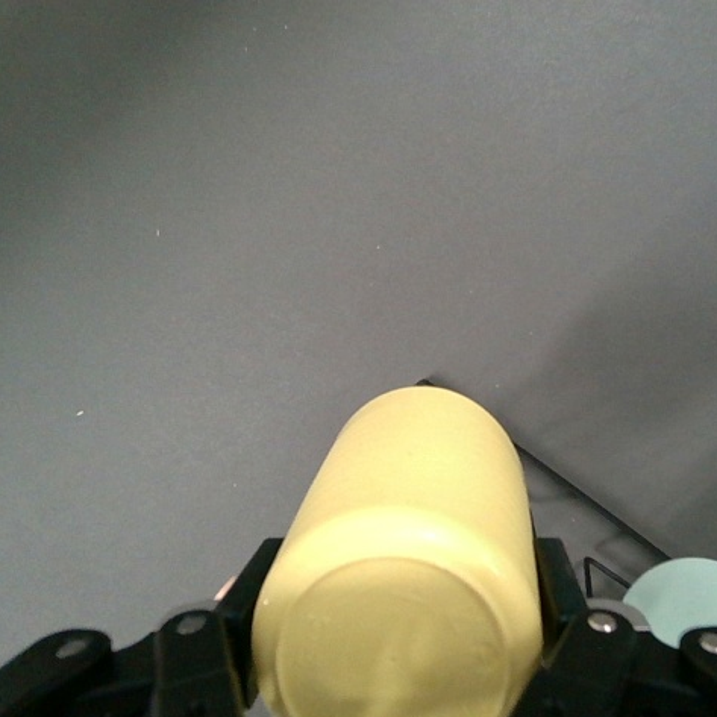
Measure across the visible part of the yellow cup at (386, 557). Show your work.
True size ~ 5.6 cm
Edge pixels: (278, 557), (532, 557)
Size in the image = 532 - 278 = 254 px
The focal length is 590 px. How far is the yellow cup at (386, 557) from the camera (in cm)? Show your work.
Distance = focal length * true size / size in the image = 590 * 5.6 / 254 = 13.0 cm
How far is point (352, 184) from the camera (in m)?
0.344
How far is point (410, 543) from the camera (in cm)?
12.0
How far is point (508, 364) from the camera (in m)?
0.348
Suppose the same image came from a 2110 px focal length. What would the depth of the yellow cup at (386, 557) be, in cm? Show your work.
Distance = focal length * true size / size in the image = 2110 * 5.6 / 254 = 46.5 cm
